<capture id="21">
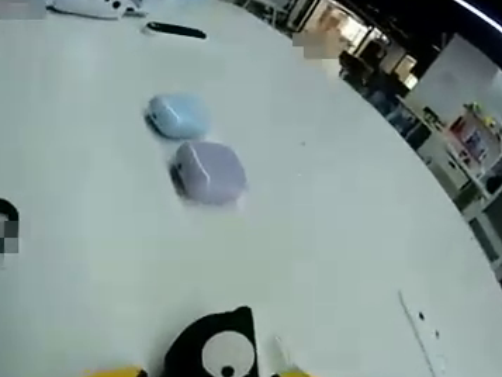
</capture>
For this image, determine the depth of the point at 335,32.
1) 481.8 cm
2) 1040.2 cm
1
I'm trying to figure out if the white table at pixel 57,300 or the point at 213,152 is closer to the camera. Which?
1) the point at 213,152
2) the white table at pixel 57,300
2
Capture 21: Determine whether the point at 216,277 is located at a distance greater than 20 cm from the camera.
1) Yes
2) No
2
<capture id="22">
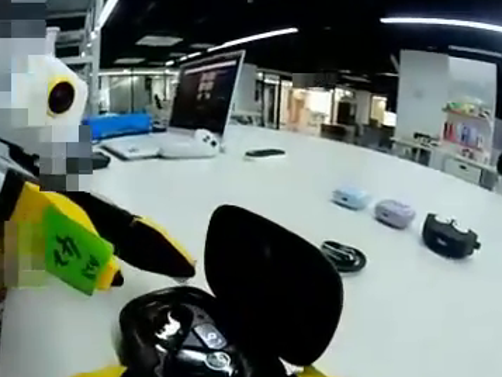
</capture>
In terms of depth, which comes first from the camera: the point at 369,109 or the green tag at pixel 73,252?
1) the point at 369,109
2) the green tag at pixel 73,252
2
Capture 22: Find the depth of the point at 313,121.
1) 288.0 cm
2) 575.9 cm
2
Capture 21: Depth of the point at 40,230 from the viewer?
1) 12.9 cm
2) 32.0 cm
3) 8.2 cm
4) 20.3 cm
1
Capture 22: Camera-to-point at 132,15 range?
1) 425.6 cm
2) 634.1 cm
1
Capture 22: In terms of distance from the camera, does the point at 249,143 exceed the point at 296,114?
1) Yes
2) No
2
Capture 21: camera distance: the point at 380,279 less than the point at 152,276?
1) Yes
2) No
2
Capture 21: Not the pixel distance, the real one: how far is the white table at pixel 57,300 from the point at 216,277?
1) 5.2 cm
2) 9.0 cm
2
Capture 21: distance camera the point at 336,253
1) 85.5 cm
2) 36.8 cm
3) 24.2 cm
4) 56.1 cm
3
